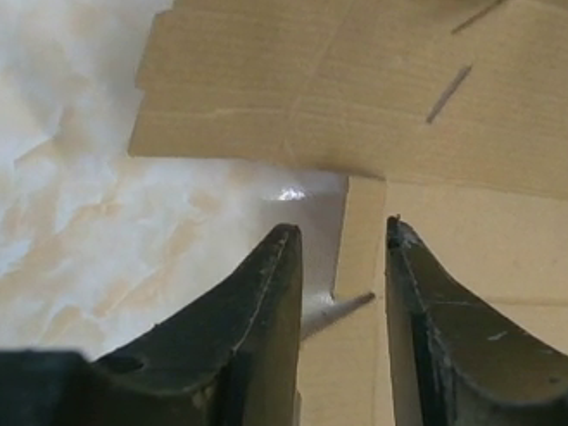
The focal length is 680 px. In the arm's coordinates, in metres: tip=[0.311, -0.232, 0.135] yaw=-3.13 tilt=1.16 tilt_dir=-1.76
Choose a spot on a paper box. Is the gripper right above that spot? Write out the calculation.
Paper box: at (560, 130)
Going straight down, the gripper lands at: (215, 272)
Error right in the image ≈ 0.126 m
Error up in the image ≈ 0.058 m
Image right, in the arm's axes = (cos(yaw), sin(yaw)) = (cos(-3.13), sin(-3.13)) = (-1.000, -0.012)
Image up, in the arm's axes = (-sin(yaw), cos(yaw)) = (0.012, -1.000)
Move = error right * image right + error up * image up = 0.126 * (-1.000, -0.012) + 0.058 * (0.012, -1.000) = (-0.125, -0.060) m
Goal = tip + move = (0.311, -0.232) + (-0.125, -0.060) = (0.186, -0.292) m
Length of the move = sqrt((-0.125)^2 + (-0.060)^2) = 0.139 m
Lined up (within 0.02 m)? 0.139 >= 0.02, so no
